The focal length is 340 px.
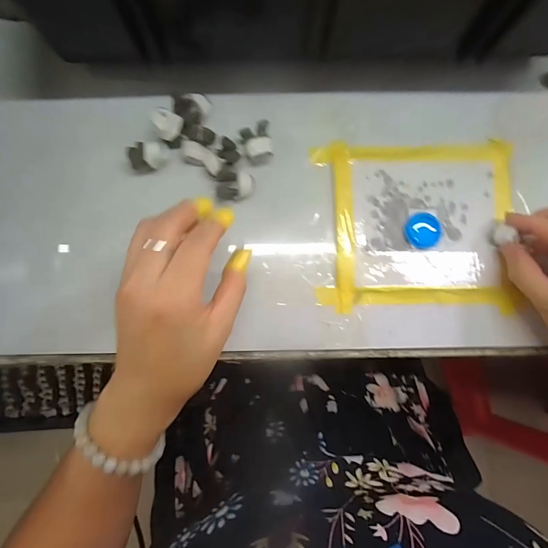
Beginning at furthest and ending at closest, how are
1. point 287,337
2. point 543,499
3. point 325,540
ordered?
point 543,499
point 287,337
point 325,540

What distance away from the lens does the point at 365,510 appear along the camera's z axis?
0.21 m

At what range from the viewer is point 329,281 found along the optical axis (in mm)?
283

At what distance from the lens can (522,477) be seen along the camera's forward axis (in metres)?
0.98

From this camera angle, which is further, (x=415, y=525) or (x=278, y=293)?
(x=278, y=293)

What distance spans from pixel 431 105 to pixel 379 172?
79 millimetres

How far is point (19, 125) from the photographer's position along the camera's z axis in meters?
0.30

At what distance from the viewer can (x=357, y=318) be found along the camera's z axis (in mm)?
281

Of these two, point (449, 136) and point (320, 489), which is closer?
point (320, 489)

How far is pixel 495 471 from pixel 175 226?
126.1 centimetres

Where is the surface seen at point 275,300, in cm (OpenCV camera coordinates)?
(0.1, 2.2, 28.5)

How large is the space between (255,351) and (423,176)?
0.20 metres

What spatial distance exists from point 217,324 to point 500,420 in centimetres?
91.1

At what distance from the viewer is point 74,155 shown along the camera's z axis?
12.49 inches

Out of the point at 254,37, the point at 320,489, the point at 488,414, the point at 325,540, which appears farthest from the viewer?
the point at 488,414

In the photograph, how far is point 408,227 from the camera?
28.6 cm

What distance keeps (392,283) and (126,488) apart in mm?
251

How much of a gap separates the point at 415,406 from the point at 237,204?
13.00 inches

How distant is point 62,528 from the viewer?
21.1 centimetres

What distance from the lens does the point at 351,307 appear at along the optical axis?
28.1 centimetres

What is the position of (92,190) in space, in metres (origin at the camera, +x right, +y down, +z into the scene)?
(-0.176, -0.081, 0.333)

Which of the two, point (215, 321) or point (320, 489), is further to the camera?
point (320, 489)

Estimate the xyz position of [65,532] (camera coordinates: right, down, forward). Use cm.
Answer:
(-12.9, 16.0, 21.2)
